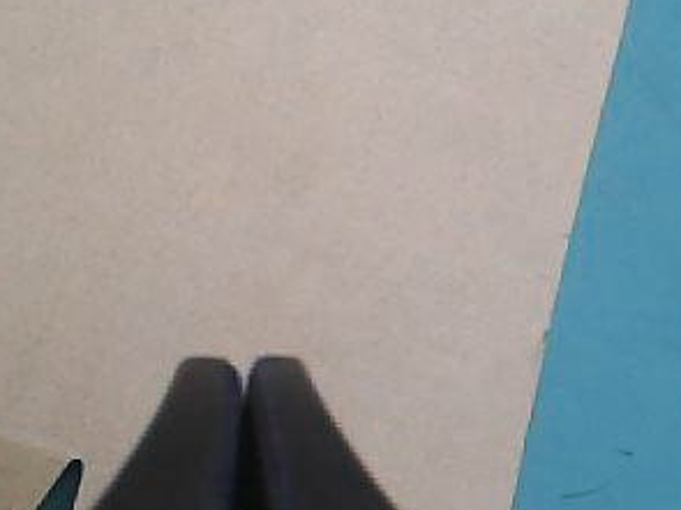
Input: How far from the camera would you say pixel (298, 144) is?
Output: 288 mm
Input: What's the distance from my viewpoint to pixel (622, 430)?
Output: 298 mm
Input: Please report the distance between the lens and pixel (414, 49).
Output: 296 mm
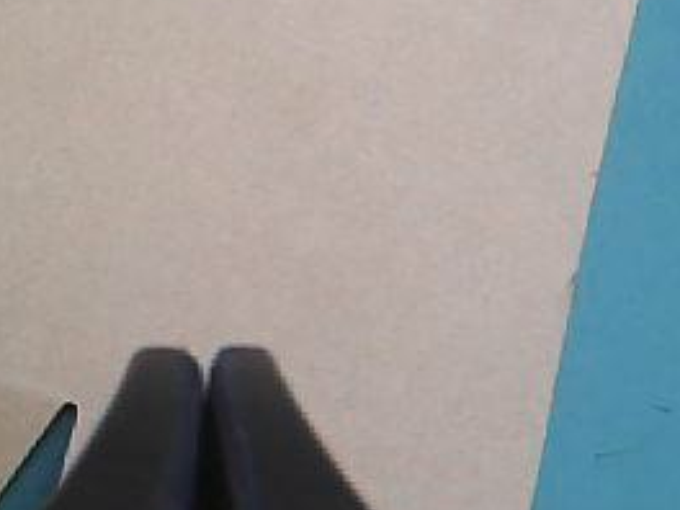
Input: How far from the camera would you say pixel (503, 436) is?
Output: 299 mm
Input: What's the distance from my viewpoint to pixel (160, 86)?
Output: 295 mm
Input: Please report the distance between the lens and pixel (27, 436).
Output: 278 mm
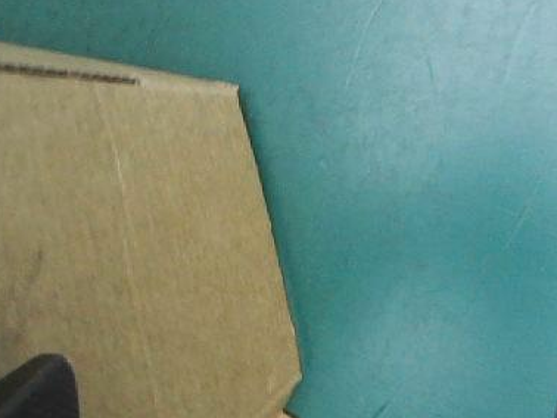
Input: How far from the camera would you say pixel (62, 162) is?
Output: 149 mm
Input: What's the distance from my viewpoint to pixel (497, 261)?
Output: 234 mm
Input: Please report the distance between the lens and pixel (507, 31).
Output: 227 mm
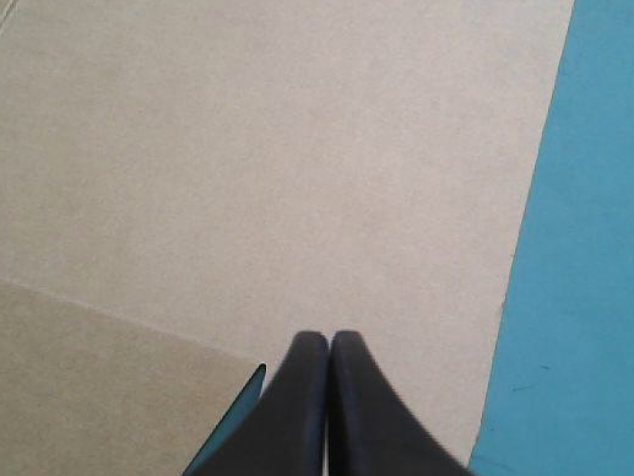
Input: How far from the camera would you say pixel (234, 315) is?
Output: 287 mm
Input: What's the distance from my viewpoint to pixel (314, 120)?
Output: 314 mm
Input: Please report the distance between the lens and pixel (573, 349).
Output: 296 mm
